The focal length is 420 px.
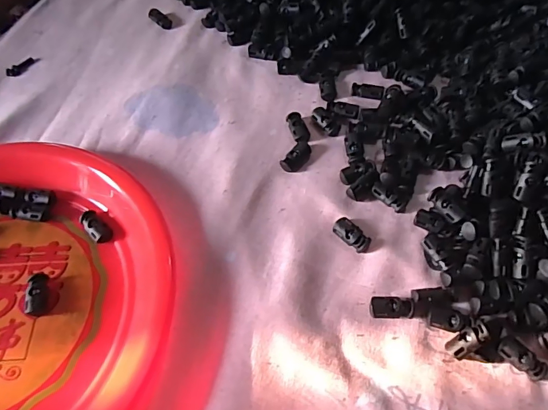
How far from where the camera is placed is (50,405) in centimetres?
24.9

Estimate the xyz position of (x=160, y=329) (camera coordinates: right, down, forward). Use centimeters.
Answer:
(-6.8, 7.5, 25.2)

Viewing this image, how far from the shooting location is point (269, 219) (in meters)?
0.312

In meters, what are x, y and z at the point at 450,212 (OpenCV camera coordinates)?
(0.122, 0.005, 0.289)

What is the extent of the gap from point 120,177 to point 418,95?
9.87 inches

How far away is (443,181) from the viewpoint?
318 millimetres

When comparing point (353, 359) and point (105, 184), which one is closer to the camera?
point (353, 359)

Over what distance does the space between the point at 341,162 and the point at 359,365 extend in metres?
0.153

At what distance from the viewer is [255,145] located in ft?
1.133

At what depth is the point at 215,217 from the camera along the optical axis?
1.014 feet

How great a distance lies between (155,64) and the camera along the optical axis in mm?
398

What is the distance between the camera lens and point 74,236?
0.308 meters

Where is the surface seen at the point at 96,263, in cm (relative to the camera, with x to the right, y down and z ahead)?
(-12.7, 4.1, 29.8)

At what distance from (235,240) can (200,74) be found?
17.8 cm

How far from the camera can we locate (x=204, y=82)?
1.261 ft

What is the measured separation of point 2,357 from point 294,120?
265mm

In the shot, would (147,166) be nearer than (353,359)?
No

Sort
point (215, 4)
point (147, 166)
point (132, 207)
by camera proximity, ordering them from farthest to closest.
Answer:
point (215, 4) → point (147, 166) → point (132, 207)

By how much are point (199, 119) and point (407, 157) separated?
0.575ft

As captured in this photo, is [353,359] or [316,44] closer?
[353,359]

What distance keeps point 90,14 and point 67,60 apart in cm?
6.8

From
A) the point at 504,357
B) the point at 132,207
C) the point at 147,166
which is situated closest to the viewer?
the point at 504,357

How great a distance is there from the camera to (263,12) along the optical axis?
393 mm
